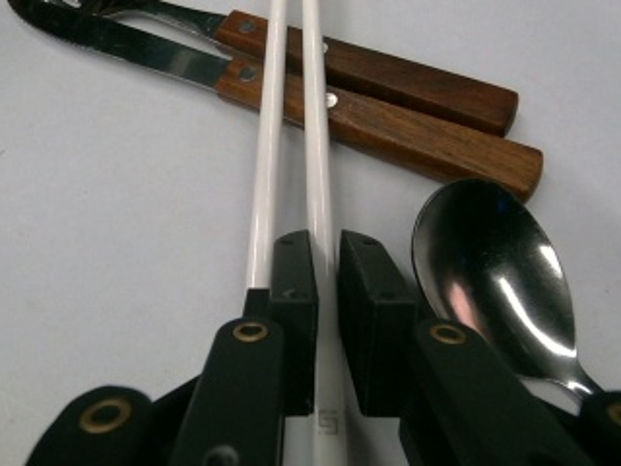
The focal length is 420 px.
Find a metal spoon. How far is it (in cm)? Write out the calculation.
Pixel: (486, 261)
Edges: (449, 185), (537, 377)
Apparent span = sqrt((537 - 449)^2 + (377 - 185)^2) = 211 px
Physical span: about 4.5 cm
Depth = focal length * physical span / apparent span = 420 * 4.5 / 211 = 9.0 cm
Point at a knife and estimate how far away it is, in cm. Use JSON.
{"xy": [451, 152], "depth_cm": 11.2}
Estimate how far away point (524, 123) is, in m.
0.12
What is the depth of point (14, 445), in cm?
10.4
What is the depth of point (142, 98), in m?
0.14
